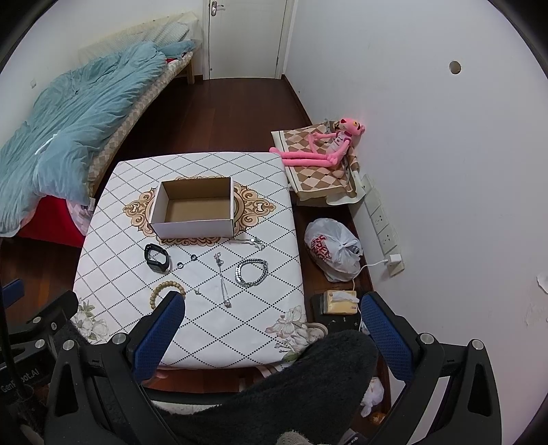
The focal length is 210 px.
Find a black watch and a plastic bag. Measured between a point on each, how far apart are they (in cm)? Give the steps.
Black watch: at (158, 257), depth ≈ 42.2 cm
Plastic bag: at (332, 250), depth ≈ 77.8 cm
Gap in the image plane ≈ 48.3 cm
Depth gap = 77.8 - 42.2 = 35.6 cm
Total distance = sqrt(gap in the image plane^2 + depth gap^2) = sqrt(48.3^2 + 35.6^2) = 60.0 cm
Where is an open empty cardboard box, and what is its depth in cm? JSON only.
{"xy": [195, 209], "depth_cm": 49.4}
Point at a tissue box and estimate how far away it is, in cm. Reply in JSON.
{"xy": [339, 303], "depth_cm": 76.7}
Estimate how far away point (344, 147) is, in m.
0.835
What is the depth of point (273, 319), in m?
0.389
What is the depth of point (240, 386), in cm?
57.1
